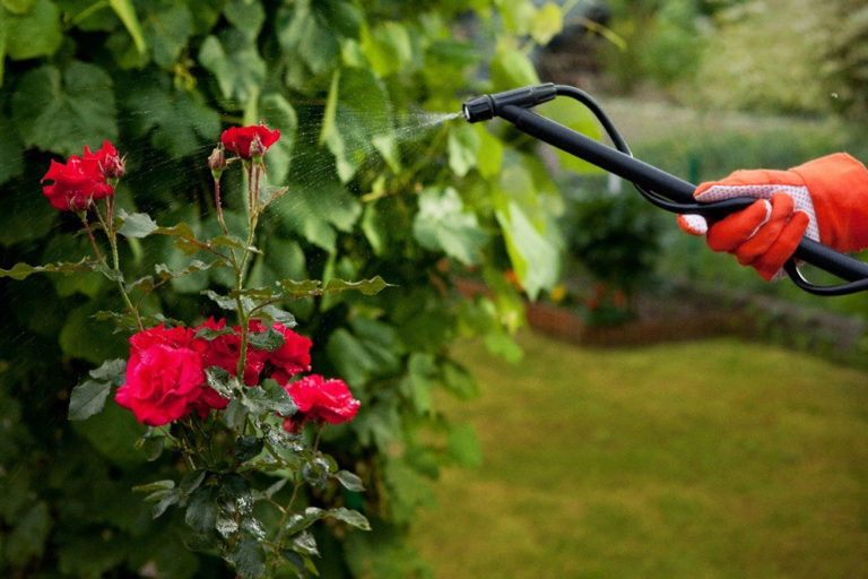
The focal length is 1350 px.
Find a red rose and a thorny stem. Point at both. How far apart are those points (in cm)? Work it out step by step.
Red rose: at (166, 378), depth ~ 113.5 cm
Thorny stem: at (244, 265), depth ~ 124.8 cm
Difference in the image plane ~ 10.9 cm
Depth difference = 124.8 - 113.5 = 11.3 cm
Total distance = sqrt(difference in the image plane**2 + depth difference**2) = sqrt(10.9**2 + 11.3**2) = 15.7 cm
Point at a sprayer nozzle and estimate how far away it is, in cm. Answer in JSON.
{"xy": [508, 98], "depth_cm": 126.8}
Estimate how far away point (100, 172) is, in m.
1.202
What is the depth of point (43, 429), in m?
1.859
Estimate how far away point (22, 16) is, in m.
1.607
